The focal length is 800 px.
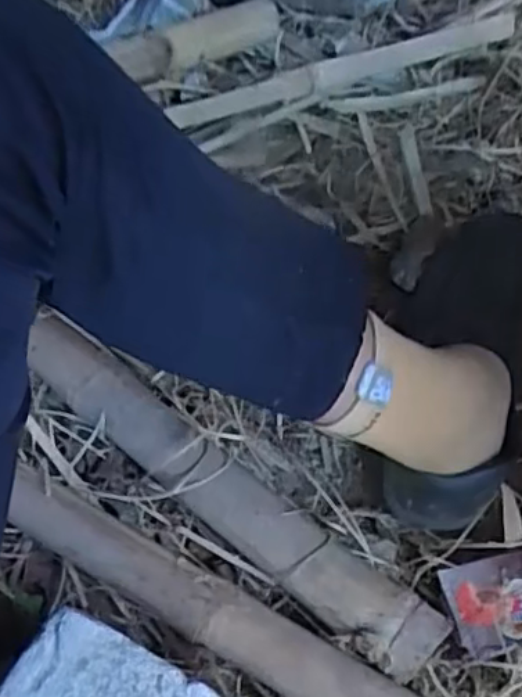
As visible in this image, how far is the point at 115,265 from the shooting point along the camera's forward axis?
0.416 metres

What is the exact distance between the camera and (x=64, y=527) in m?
0.583

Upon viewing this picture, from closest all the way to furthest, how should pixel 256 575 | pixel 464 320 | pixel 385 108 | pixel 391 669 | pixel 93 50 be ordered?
pixel 93 50
pixel 391 669
pixel 256 575
pixel 464 320
pixel 385 108

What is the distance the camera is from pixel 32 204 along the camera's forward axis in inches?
14.46

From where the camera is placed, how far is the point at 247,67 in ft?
2.783

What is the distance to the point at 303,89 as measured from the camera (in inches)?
30.38

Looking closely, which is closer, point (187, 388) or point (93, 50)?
point (93, 50)

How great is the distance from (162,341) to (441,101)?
1.630 ft

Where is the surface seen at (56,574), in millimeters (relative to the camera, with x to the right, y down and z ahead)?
(-159, 176, 613)

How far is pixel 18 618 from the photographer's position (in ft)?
1.899

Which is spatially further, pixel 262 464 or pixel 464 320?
pixel 464 320

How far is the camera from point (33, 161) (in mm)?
364

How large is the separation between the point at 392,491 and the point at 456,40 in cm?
47.7

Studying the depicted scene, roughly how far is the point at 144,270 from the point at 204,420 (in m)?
0.238

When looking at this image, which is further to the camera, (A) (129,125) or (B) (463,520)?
(B) (463,520)

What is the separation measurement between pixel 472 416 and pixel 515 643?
16.1cm

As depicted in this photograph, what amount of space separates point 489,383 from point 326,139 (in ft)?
1.197

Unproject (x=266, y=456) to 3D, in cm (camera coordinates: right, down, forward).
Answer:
(0.5, 9.1, 66.3)

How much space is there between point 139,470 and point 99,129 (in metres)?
0.312

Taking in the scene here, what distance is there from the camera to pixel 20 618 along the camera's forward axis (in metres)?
0.579

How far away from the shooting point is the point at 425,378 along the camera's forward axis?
1.840ft

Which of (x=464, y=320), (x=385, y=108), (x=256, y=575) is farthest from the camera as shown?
(x=385, y=108)

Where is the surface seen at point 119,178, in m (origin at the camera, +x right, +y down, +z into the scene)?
(-0.069, -0.082, 0.400)
